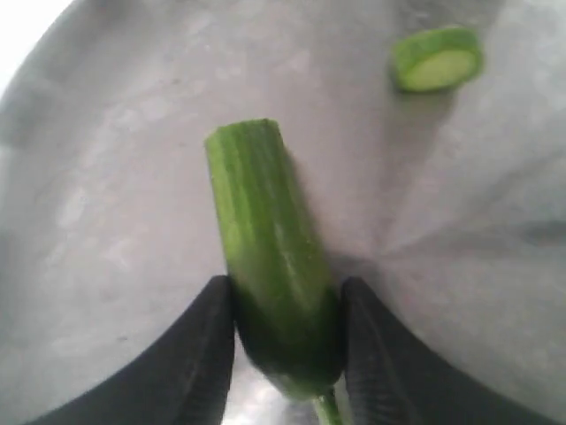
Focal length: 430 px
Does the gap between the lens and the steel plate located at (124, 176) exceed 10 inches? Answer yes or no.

no

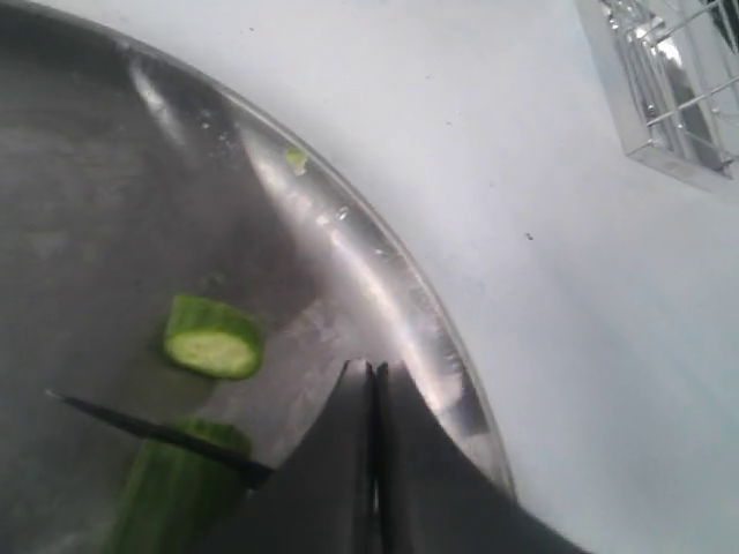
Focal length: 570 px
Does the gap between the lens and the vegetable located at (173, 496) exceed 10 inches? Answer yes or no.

no

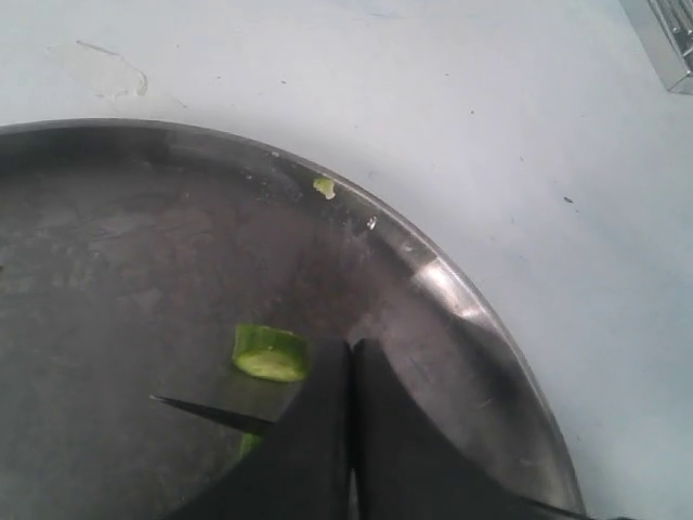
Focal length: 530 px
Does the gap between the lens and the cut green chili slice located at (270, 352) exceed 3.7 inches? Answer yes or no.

yes

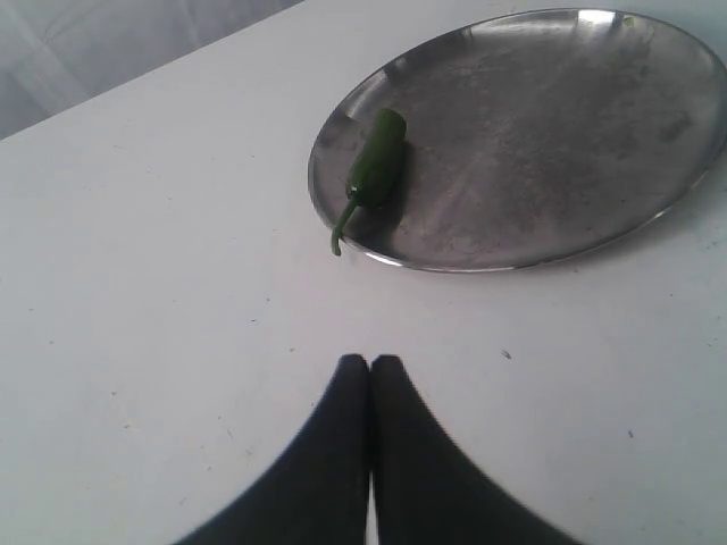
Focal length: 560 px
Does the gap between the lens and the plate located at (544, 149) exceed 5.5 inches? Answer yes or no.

yes

